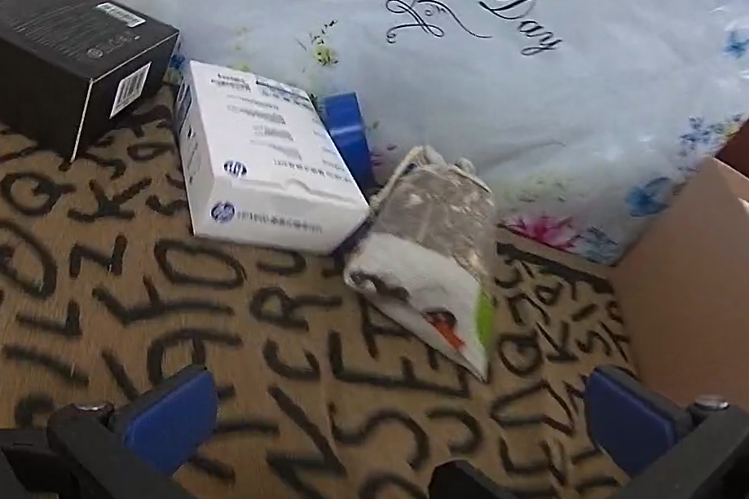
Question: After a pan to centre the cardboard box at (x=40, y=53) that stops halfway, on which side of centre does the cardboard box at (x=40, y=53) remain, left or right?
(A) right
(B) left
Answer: (B)

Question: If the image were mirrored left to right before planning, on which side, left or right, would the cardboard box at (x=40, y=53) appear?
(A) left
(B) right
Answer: (B)

